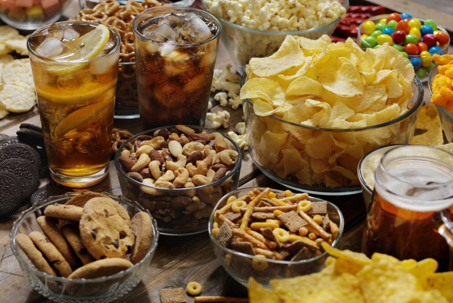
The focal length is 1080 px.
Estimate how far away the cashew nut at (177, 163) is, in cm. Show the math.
Edge pixels: (165, 166), (186, 159)
Real size ~ 2.2 cm
Size in the image = sqrt((186 - 165)**2 + (166 - 159)**2) = 22 px
Depth = focal length * real size / size in the image = 1080 * 2.2 / 22 = 108.0 cm
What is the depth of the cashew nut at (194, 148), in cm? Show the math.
Edge pixels: (183, 153), (203, 144)
Real size ~ 2.3 cm
Size in the image = sqrt((203 - 183)**2 + (153 - 144)**2) = 22 px
Depth = focal length * real size / size in the image = 1080 * 2.3 / 22 = 112.9 cm
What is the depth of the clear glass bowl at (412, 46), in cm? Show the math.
Edge pixels: (359, 25), (434, 65)
Real size ~ 10.8 cm
Size in the image = sqrt((434 - 359)**2 + (65 - 25)**2) = 85 px
Depth = focal length * real size / size in the image = 1080 * 10.8 / 85 = 137.2 cm
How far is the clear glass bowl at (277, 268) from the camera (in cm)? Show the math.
Edge pixels: (207, 231), (343, 231)
Real size ~ 12.2 cm
Size in the image = 343 - 207 = 136 px
Depth = focal length * real size / size in the image = 1080 * 12.2 / 136 = 96.9 cm
